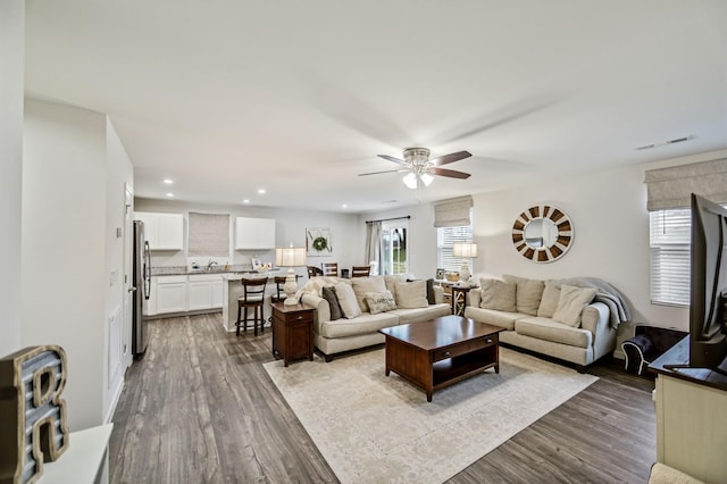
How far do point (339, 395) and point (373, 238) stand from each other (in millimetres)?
6008

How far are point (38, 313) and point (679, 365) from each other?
3.94 m

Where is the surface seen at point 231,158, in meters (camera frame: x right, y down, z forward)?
(-1.58, -1.00, 3.56)

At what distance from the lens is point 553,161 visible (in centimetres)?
366

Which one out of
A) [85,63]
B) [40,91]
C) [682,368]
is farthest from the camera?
[40,91]

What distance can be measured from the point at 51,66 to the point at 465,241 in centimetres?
608

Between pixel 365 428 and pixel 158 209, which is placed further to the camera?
pixel 158 209

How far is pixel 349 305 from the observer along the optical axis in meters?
4.20

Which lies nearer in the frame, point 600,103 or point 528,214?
point 600,103

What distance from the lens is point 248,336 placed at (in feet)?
16.1

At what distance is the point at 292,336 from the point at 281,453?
65.7 inches

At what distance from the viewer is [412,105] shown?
7.34 ft

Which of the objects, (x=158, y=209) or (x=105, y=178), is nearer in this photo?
(x=105, y=178)

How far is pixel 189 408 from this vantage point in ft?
9.04

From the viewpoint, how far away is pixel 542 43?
5.14ft

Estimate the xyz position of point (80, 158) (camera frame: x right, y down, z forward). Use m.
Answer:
(-2.22, -0.65, 2.32)

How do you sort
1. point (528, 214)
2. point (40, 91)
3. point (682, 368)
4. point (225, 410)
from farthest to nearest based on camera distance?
point (528, 214)
point (225, 410)
point (40, 91)
point (682, 368)

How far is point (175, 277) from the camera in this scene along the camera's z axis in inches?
243

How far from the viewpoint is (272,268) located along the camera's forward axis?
7.60 m

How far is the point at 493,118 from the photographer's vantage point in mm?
2463

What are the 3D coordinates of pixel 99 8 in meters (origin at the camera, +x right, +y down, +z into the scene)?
(-1.19, -1.05, 1.34)

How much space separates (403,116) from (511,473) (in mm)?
2681

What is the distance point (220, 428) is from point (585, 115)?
3.91 metres
